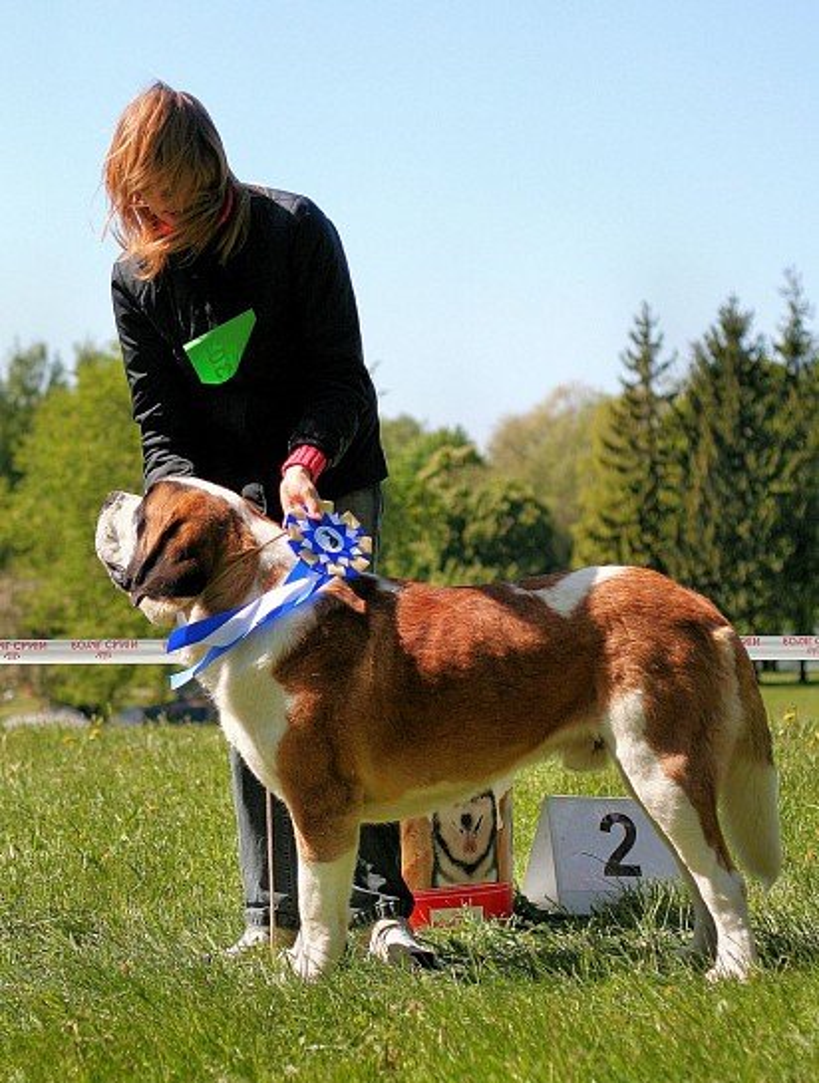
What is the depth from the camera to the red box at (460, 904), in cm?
613.7
